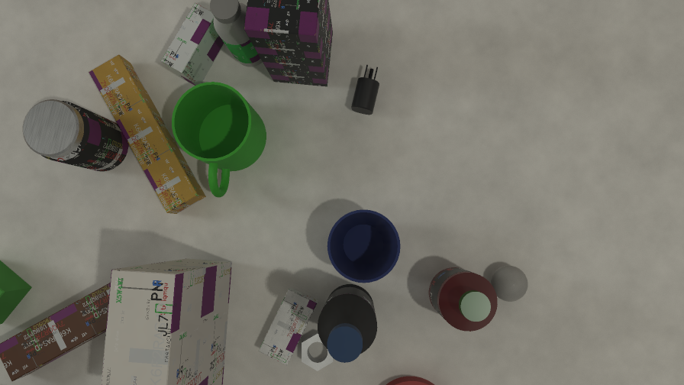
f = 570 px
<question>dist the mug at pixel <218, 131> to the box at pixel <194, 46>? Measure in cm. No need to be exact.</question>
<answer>roughly 11 cm</answer>
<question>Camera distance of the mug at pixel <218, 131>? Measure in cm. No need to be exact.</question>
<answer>roughly 73 cm</answer>
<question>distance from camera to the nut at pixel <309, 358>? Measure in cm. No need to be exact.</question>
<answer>roughly 69 cm</answer>
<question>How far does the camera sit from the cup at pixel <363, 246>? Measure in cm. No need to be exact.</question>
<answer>roughly 71 cm</answer>
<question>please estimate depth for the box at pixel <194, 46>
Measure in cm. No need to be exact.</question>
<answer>roughly 67 cm</answer>
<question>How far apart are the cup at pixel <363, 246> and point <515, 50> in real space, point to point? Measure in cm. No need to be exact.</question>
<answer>roughly 31 cm</answer>
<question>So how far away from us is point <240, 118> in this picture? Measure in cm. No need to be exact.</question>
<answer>roughly 73 cm</answer>
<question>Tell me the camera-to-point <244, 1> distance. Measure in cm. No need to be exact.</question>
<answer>roughly 74 cm</answer>
